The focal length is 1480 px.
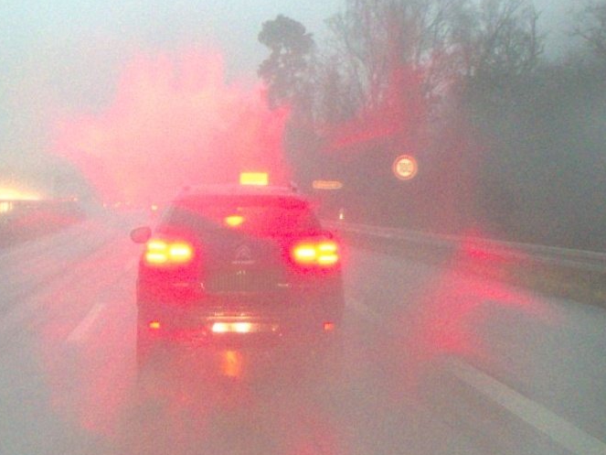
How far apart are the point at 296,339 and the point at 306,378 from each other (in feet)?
1.06

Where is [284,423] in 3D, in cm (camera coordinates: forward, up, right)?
(1151, -145, -15)

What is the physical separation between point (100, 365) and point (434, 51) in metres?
37.5

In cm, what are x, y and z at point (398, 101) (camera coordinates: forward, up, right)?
(4816, 391, 308)

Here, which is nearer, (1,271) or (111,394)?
(111,394)

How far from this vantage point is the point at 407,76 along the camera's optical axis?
4805cm

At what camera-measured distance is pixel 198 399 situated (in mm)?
11428

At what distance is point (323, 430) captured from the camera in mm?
11459

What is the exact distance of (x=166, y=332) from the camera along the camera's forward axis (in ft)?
37.9

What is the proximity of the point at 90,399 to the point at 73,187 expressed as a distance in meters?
36.7

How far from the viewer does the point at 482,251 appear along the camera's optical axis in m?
48.1

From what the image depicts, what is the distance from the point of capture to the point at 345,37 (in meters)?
48.0

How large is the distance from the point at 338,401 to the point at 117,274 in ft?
6.50

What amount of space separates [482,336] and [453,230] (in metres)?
3.37

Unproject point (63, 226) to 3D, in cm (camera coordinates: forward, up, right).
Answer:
(4743, 3, -774)

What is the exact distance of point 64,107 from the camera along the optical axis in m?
47.4

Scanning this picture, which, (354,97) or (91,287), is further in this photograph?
(354,97)

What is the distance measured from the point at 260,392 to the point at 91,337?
137 cm

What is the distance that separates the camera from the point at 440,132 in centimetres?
4808

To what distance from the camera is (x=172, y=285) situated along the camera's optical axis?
37.5 ft

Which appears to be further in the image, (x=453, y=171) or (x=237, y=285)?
(x=453, y=171)
